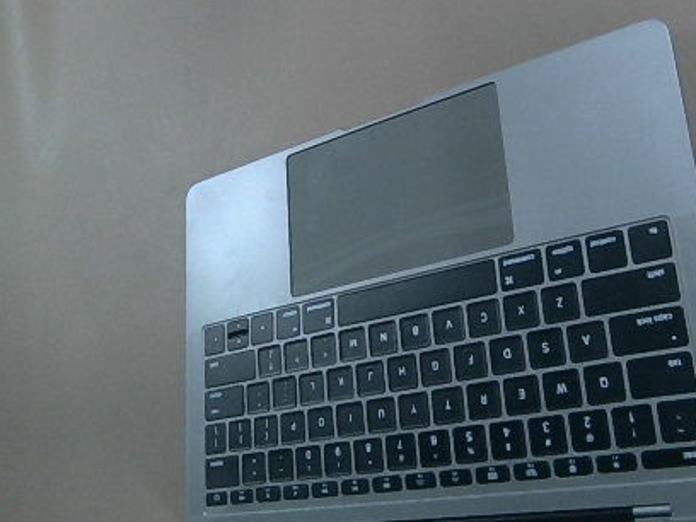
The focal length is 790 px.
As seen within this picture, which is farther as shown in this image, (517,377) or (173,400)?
(173,400)

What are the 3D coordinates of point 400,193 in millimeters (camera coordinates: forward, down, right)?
(408, -35, 27)

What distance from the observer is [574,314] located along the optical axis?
0.34 meters

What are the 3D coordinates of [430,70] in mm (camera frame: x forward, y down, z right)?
(421, -103, 45)

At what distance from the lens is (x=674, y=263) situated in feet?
1.04

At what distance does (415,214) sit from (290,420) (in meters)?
0.13

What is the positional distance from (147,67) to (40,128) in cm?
12.4

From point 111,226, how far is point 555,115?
330 mm

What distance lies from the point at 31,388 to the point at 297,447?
257mm

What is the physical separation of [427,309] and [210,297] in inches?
6.08

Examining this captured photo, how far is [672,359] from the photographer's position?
309 mm

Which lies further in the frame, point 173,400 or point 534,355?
point 173,400

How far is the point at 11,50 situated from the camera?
2.255 ft

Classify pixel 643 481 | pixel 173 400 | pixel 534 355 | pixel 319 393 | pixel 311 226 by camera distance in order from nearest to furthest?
pixel 643 481
pixel 534 355
pixel 319 393
pixel 311 226
pixel 173 400

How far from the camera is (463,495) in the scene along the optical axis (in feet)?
1.17

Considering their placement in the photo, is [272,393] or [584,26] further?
[272,393]

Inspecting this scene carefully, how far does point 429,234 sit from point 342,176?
0.07 m

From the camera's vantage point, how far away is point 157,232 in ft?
1.74

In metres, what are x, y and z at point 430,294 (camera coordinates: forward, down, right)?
(0.384, 0.016, 0.041)

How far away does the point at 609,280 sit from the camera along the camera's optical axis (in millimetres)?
331

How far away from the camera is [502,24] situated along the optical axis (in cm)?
39.8

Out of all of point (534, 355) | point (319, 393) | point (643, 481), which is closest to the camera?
point (643, 481)

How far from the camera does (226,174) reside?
495mm
